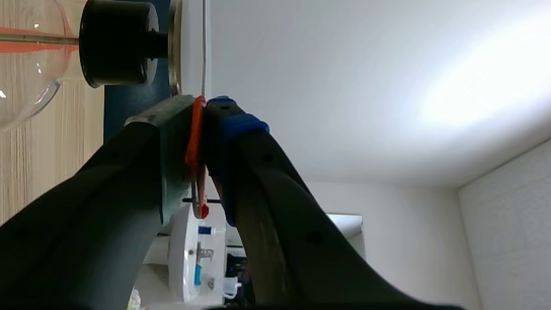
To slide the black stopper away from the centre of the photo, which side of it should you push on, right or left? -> right
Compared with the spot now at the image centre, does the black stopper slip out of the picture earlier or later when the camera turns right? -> earlier
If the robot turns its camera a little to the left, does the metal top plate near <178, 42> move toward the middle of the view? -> yes
